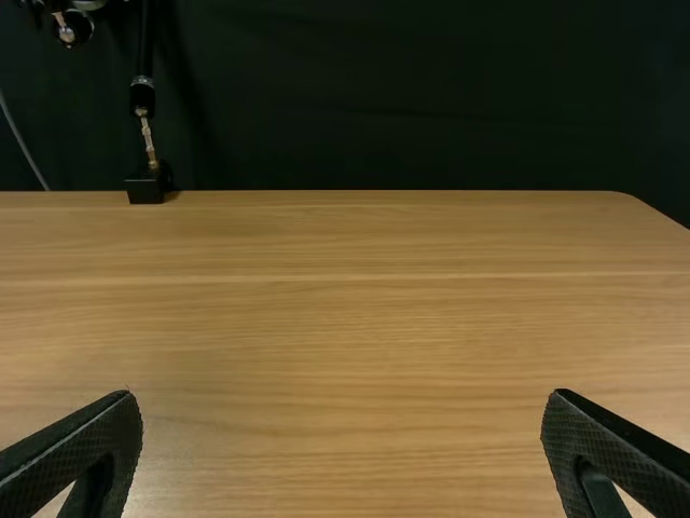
how far away is the spot at pixel <22, 331> from the camera in this shot Depth: 348 mm.
Is the separation between the spot at pixel <408, 269> and the camera under 900 mm? (Y/N) Y
The spot at pixel <58, 486> and the spot at pixel <247, 85>: which one is nearer to the camera? The spot at pixel <58, 486> is closer.
The spot at pixel <247, 85> from the spot at pixel <445, 387>, distance? It comes to 544 mm.
Please give distance of the spot at pixel <211, 110> from the spot at pixel <86, 459>. ~665 mm
Which has the lower depth value, the spot at pixel <86, 459> or the spot at pixel <211, 110>? The spot at pixel <86, 459> sits closer.
More than 500 mm between the camera and the spot at pixel <445, 387>? (Y/N) N
